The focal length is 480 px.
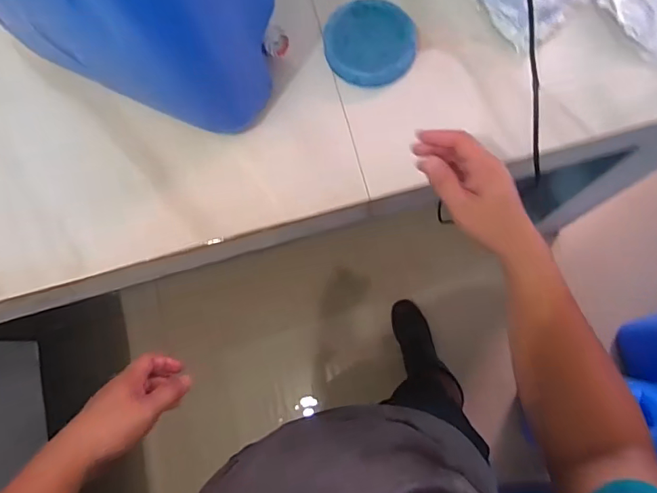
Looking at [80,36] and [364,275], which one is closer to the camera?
[80,36]

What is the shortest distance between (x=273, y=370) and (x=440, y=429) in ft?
3.381

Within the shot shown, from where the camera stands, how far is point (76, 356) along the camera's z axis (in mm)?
1244

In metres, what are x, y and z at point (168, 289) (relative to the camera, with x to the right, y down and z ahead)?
(-0.456, 0.117, 1.512)

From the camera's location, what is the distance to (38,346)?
112.4 centimetres

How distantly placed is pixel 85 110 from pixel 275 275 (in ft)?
3.124

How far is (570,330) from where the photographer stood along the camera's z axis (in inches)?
16.38

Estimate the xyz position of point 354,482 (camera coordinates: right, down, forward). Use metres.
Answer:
(0.024, 0.186, 0.401)

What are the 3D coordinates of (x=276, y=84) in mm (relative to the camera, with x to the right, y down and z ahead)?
(-64, -212, 619)

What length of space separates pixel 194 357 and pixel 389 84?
1.200 meters

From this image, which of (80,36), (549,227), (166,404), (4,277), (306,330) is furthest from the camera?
(306,330)

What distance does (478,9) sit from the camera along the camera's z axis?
0.599 metres

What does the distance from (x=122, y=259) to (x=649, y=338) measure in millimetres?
1197

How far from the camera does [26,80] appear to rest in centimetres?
64.9

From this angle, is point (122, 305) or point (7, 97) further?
point (122, 305)

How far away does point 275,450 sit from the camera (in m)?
0.507

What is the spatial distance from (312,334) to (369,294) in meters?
0.226

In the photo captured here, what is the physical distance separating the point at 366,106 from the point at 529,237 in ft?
0.911

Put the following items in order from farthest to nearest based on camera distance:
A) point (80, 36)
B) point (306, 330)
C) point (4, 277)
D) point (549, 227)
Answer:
point (306, 330), point (549, 227), point (4, 277), point (80, 36)

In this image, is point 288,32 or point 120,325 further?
point 120,325

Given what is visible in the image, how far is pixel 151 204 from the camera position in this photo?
61.6cm

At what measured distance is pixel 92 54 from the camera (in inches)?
19.03

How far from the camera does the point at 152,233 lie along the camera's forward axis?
0.612 meters
